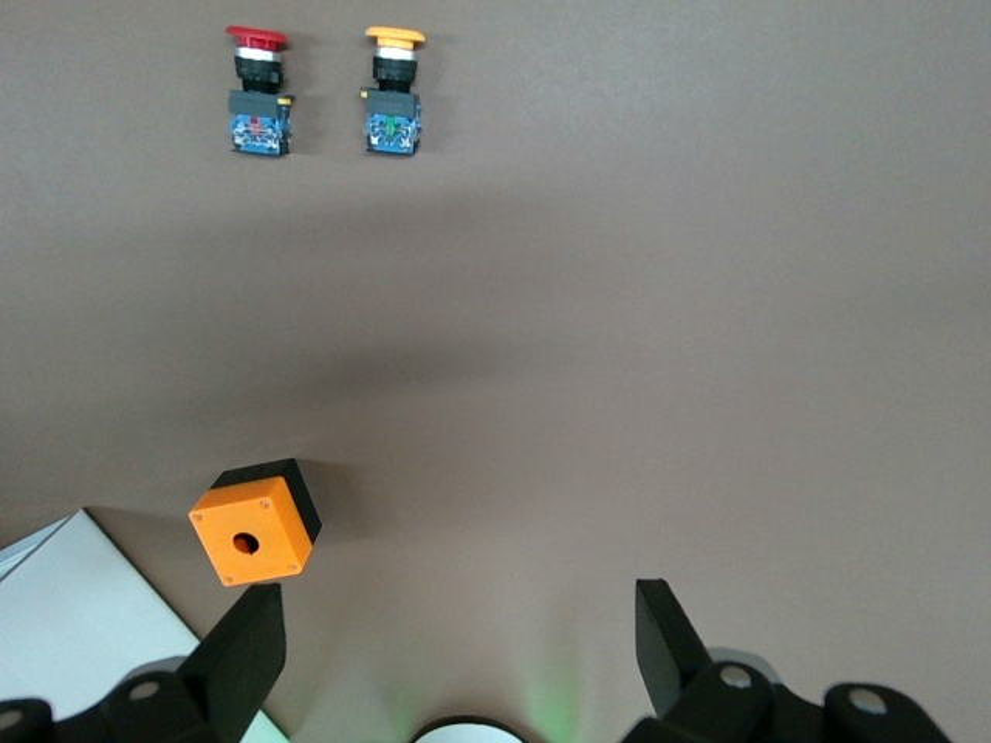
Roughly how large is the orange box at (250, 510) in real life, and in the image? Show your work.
Actual span ≈ 10.4 cm
Opposite edges: (234, 469), (278, 578)
Apparent span = sqrt((278 - 234)^2 + (578 - 469)^2) = 118 px
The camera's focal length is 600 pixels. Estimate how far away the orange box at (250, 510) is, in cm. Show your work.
Depth = focal length * actual span / apparent span = 600 * 10.4 / 118 = 52.9 cm
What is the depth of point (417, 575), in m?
0.583
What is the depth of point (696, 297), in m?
0.478
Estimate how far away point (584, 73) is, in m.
0.417
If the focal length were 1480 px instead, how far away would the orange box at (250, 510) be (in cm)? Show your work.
Depth = focal length * actual span / apparent span = 1480 * 10.4 / 118 = 130.4 cm
